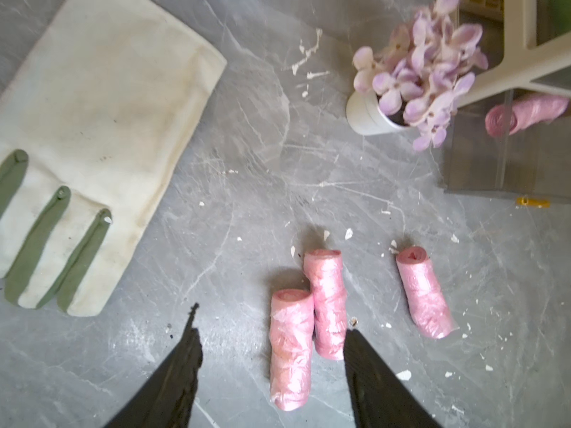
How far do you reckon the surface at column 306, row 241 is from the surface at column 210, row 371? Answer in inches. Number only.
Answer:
6.1
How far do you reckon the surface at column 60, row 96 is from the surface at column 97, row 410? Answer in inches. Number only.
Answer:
10.0
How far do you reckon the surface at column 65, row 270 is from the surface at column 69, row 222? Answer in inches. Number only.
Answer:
1.4
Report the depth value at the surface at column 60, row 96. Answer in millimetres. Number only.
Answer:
179
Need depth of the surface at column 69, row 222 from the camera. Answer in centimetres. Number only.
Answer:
18.2
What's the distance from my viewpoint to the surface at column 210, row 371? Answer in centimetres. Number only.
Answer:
23.7
